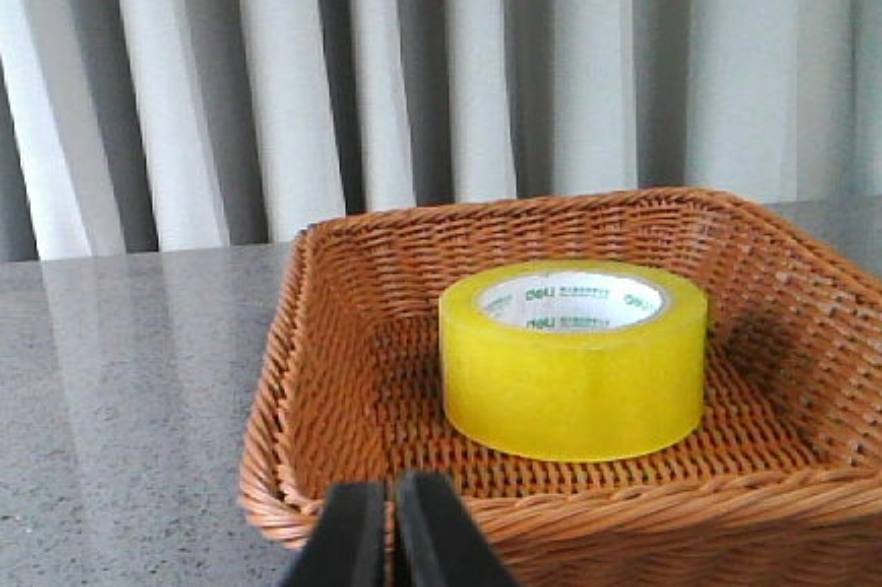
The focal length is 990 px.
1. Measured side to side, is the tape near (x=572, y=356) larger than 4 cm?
yes
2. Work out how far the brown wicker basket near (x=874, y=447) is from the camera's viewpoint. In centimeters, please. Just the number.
36.2
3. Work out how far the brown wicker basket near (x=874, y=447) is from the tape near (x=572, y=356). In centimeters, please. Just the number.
11.2
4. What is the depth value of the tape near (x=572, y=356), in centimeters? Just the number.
37.6
